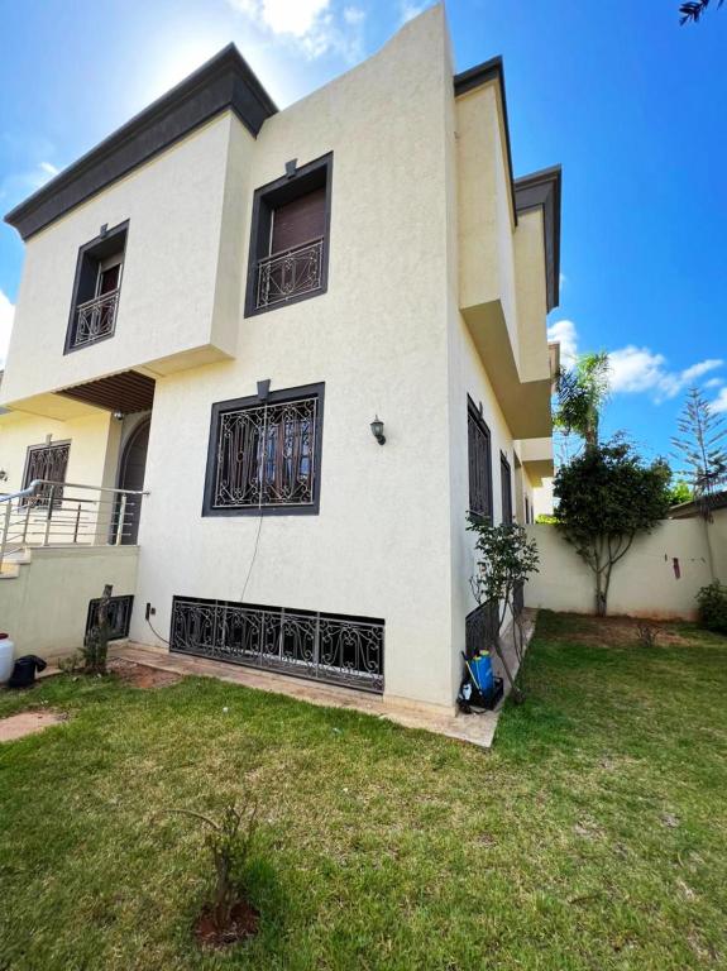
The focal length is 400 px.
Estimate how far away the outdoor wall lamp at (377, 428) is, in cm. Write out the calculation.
Edge pixels: (376, 415), (382, 446)
Physical size ~ 37.1 cm
Size in the image = sqrt((382 - 376)**2 + (446 - 415)**2) = 32 px
Distance = focal length * physical size / size in the image = 400 * 37.1 / 32 = 463.8 cm
